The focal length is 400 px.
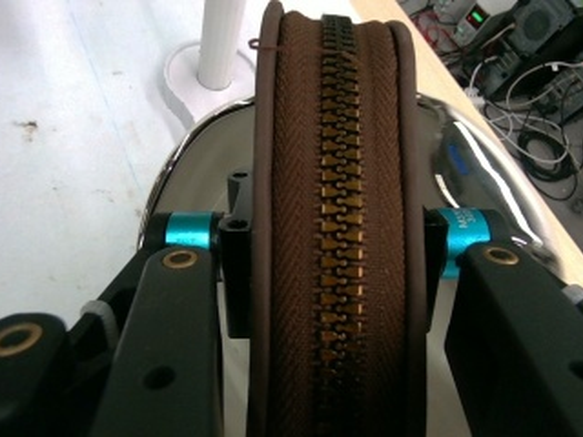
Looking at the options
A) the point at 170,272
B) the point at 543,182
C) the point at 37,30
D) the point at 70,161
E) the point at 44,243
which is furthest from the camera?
the point at 543,182

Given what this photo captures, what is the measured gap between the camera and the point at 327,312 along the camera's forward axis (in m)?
0.073

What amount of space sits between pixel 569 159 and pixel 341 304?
1.581m

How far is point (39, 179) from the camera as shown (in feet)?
0.629

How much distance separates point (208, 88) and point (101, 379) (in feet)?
0.637

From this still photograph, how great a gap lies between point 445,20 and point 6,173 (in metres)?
1.576

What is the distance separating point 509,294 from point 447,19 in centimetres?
162.3

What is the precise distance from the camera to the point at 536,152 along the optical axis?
51.64 inches

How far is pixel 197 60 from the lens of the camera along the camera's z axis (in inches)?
9.22

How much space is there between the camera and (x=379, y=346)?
0.240 feet

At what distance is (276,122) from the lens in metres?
0.079

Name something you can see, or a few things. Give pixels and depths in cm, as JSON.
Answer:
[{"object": "brown zippered case", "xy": [337, 226], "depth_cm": 7.5}]

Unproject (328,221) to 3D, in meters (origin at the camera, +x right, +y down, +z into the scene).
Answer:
(0.007, 0.001, 0.075)

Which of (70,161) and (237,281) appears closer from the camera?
(237,281)

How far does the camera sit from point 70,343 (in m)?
0.059

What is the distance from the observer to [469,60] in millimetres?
1371

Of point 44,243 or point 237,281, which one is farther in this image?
point 44,243

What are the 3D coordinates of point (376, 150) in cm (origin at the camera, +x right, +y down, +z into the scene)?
(1.7, -1.4, 7.9)
